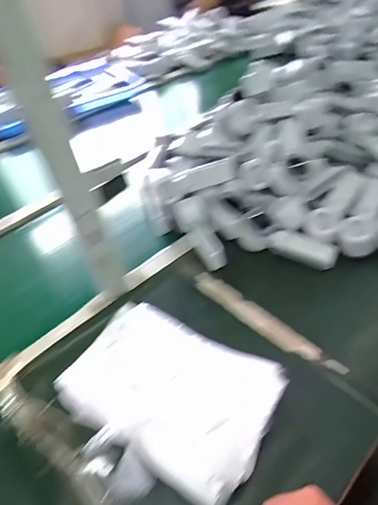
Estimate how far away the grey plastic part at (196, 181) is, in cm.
72.1
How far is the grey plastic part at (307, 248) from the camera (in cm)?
65.8
